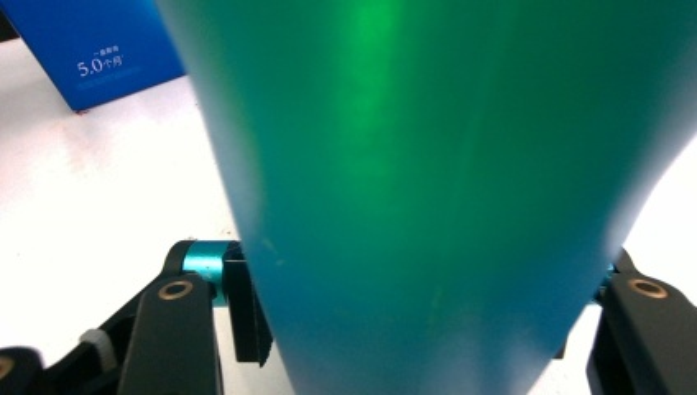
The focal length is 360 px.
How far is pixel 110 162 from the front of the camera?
24.3 centimetres

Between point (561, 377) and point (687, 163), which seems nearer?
point (561, 377)

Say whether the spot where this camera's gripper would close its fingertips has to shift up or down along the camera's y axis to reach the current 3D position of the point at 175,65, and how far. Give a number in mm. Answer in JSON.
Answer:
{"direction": "up", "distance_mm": 124}

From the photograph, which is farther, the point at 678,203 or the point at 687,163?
the point at 687,163

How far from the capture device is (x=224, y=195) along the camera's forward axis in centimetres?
21.6

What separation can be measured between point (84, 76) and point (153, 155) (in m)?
0.10

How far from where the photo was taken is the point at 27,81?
335 mm

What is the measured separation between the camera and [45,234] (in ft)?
0.65

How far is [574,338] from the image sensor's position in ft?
0.48

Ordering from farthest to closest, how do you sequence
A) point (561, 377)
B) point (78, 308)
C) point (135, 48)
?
point (135, 48) → point (78, 308) → point (561, 377)

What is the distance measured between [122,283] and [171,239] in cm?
3.1

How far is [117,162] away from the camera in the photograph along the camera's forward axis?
0.24 meters

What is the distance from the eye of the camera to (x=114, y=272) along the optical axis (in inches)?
7.07

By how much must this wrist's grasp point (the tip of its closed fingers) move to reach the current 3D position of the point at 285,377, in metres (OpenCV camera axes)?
(-0.034, 0.065, 0.028)

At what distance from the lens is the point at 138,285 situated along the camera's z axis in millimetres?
173

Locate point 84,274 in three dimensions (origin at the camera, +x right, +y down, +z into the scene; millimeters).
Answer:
(-133, 39, 179)

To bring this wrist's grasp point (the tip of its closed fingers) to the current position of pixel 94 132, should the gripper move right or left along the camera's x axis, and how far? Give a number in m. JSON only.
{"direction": "left", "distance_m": 0.201}

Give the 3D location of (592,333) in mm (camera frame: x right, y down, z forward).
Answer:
(102, 57, 148)

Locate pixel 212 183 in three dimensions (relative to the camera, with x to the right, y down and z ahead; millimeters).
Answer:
(-84, -8, 223)

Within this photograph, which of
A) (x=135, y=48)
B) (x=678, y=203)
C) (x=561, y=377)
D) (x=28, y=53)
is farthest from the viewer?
(x=28, y=53)

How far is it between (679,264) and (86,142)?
1.215 feet

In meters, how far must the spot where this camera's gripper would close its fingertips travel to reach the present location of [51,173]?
0.24

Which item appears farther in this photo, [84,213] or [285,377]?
[84,213]

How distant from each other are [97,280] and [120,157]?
104 mm

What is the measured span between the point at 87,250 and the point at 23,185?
9.0 centimetres

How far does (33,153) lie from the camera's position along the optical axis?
254 mm

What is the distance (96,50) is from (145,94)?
1.82 inches
